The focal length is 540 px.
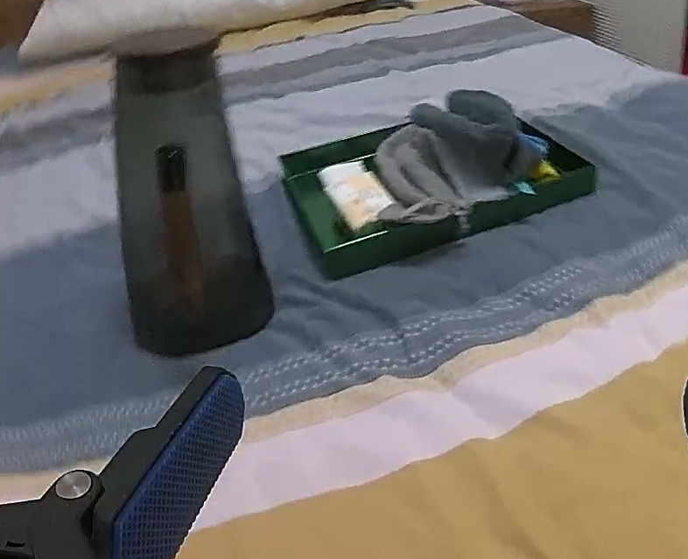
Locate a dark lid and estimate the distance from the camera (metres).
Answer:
(166, 45), 0.421 metres

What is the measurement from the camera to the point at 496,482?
0.358 meters

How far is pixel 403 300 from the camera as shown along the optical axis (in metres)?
0.515

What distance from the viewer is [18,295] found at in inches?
23.74

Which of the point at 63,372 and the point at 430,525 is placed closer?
the point at 430,525

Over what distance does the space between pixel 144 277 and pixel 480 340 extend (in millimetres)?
312

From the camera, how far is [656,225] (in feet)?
1.789

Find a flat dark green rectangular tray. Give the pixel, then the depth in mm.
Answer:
(386, 248), 561 mm

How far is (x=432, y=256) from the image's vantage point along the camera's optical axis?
56.2 cm

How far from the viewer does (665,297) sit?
0.462 metres

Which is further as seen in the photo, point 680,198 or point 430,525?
point 680,198

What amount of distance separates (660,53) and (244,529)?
1998 mm

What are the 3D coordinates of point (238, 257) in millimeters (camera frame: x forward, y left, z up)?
(514, 101, 19)

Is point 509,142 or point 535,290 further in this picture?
point 509,142

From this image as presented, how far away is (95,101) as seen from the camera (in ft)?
3.805

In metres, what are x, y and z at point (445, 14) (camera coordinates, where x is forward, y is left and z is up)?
(1.365, -0.263, 0.736)

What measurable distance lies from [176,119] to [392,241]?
0.250 m

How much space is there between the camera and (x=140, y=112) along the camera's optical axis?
1.449 ft

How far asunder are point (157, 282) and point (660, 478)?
449mm
